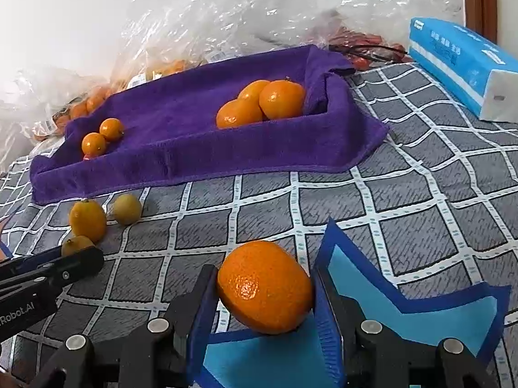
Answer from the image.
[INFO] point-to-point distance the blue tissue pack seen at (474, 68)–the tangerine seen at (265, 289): 25 centimetres
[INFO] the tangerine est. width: 4 centimetres
